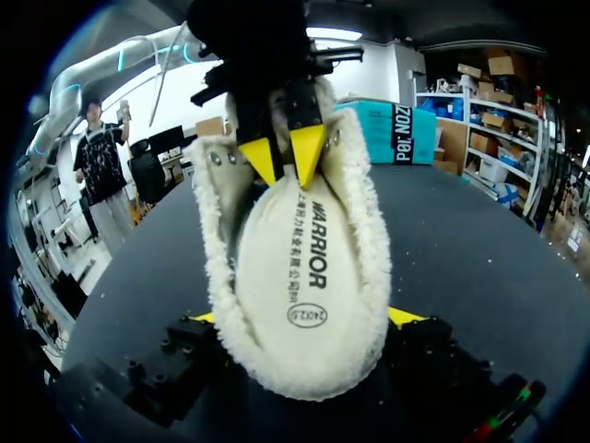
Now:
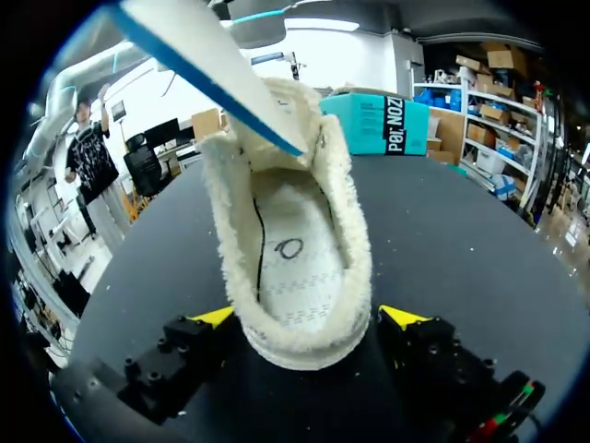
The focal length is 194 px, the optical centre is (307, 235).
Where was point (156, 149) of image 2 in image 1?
[160, 156]
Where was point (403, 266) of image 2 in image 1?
[424, 281]
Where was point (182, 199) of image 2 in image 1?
[184, 206]
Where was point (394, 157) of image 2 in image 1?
[401, 166]
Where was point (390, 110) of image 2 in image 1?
[398, 118]
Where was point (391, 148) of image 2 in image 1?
[399, 157]
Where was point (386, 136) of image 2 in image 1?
[394, 145]
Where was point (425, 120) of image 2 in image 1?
[432, 128]
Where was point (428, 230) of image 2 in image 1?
[445, 241]
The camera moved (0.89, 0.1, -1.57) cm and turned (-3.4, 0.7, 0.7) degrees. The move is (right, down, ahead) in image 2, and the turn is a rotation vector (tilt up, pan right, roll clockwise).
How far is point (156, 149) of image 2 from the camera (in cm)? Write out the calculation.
Match in image 1: (160, 156)
Lens distortion: too large to triangulate
Depth ≈ 214.6 cm
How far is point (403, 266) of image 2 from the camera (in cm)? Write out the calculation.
Match in image 1: (424, 281)
Lens distortion: too large to triangulate
Depth ≈ 14.1 cm
